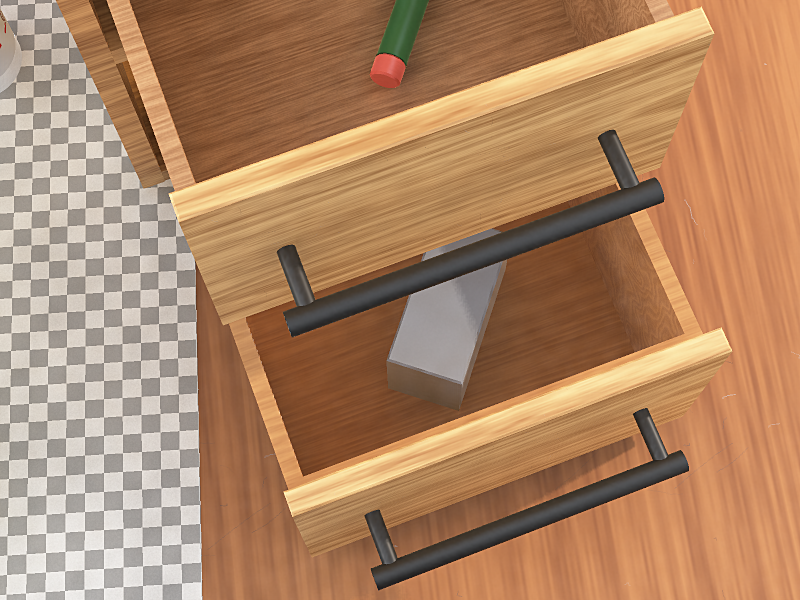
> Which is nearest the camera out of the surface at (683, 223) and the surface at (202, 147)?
surface at (202, 147)
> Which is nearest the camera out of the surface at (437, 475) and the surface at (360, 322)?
surface at (437, 475)
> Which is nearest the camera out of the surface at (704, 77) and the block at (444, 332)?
block at (444, 332)
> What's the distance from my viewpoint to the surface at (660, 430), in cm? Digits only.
79.8
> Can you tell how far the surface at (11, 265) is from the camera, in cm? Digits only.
82.9
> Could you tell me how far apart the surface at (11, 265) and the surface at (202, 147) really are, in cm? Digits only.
20.8
